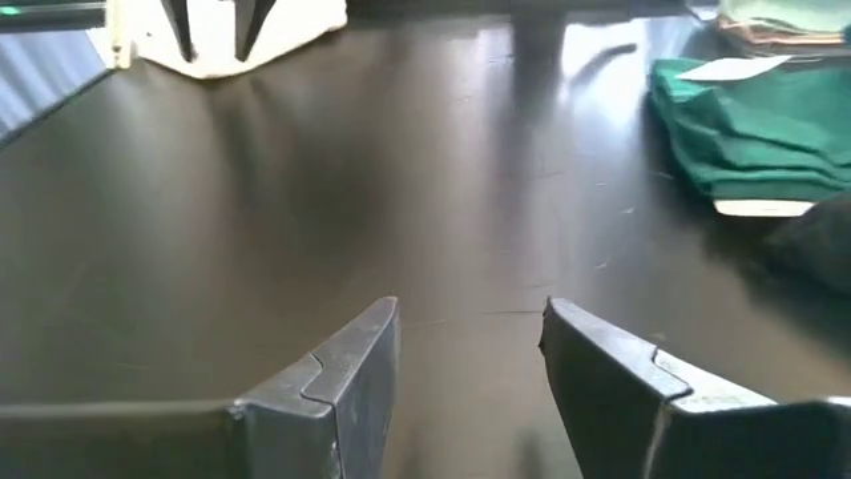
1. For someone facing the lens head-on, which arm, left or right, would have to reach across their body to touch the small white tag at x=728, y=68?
right
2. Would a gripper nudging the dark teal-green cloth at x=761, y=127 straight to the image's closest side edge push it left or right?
right
